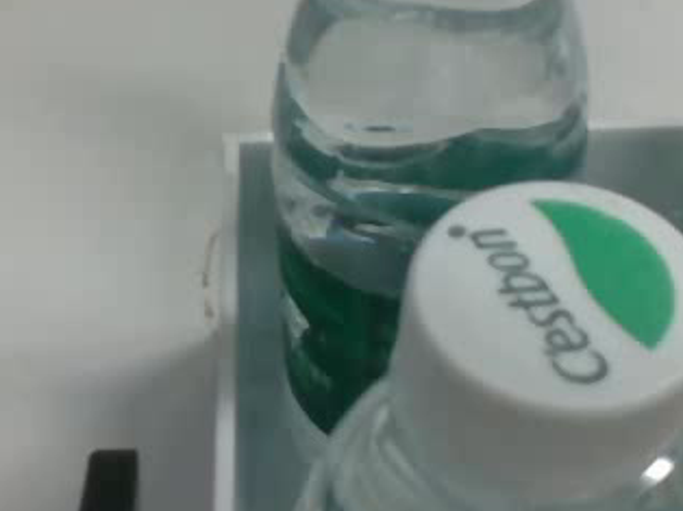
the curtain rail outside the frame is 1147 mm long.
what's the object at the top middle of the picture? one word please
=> bottle
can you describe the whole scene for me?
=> two clear plastic bottles stand close together in a shallow grey tray with a pale rim, on a whitish surface. the nearer one has a white cap with a green leaf-like shape and a brand name on it, and the one behind has a green label. a small dark object pokes in at the bottom left.
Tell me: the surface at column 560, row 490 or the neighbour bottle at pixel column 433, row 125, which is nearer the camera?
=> The surface at column 560, row 490.
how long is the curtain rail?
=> the curtain rail is 1147 mm long.
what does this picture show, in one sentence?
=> it's a slightly blurry close-up, from above, of two clear bottles with green and white branding in a grey tray.
